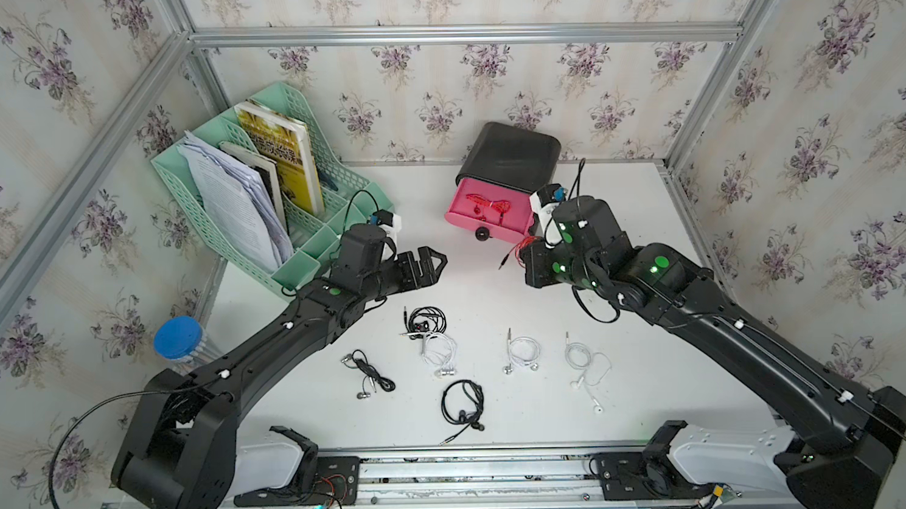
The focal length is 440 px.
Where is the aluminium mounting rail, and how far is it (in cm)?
(435, 475), 76.5 cm
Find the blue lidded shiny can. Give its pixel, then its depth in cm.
(174, 335), 71.3 cm
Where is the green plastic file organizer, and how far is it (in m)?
(347, 207), 1.027 m
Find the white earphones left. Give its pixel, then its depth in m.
(439, 350), 0.897 m
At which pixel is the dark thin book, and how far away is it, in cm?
(264, 167), 92.9 cm
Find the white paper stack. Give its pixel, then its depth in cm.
(232, 191), 84.8 cm
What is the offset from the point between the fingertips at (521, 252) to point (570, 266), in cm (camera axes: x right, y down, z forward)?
4.1, 0.4, -15.3
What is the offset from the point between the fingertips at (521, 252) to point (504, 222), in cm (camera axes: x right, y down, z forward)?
-0.2, -4.2, 19.6
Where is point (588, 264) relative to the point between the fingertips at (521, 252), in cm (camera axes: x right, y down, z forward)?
4.3, -0.9, -22.1
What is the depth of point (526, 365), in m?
0.86
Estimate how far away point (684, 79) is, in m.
1.07
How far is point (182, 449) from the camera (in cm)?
40.9
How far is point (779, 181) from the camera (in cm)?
90.8
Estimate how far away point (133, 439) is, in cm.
42.6
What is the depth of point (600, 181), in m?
1.22
